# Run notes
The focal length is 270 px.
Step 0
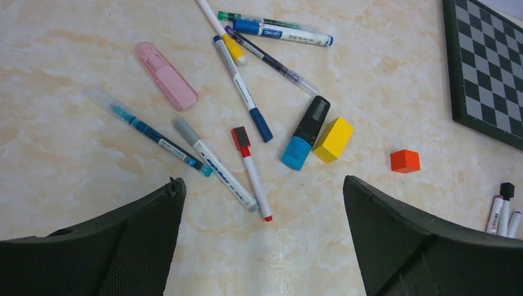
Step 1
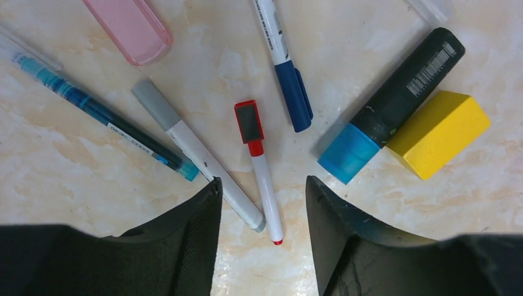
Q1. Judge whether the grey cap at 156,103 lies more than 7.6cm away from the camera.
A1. Yes.

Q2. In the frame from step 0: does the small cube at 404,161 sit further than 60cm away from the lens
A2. No.

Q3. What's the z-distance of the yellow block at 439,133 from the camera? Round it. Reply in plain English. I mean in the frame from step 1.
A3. Around 15cm.

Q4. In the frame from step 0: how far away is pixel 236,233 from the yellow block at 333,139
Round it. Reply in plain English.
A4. roughly 15cm

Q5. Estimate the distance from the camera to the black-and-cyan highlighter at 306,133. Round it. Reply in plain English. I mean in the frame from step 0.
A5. 31cm, roughly.

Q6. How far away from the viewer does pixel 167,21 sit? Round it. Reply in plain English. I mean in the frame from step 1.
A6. I'd say 15cm.

